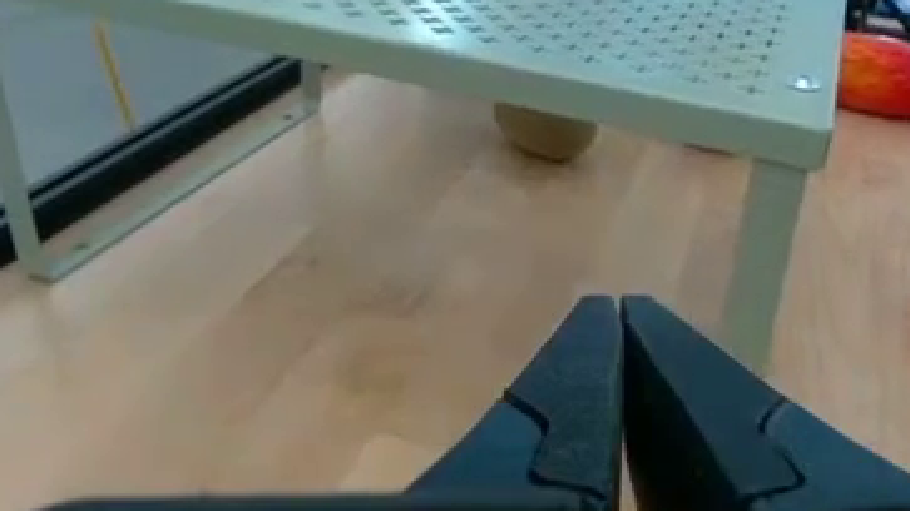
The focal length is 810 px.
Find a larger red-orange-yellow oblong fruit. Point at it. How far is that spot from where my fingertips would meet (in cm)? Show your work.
Where the fingertips would meet: at (613, 323), depth: about 11.0 cm
Larger red-orange-yellow oblong fruit: at (891, 76), depth: about 59.2 cm
Forward = object depth - fingertip depth = 59.2 - 11.0 = 48.2 cm
Right of the fingertips: about 24.8 cm
Down from the fingertips: about -9.6 cm
Distance = sqrt(forward^2 + right^2 + down^2) = sqrt(48.2^2 + 24.8^2 + (-9.6)^2) = 55.0 cm
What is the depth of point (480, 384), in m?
0.332
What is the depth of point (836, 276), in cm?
41.9
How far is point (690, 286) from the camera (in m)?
0.402
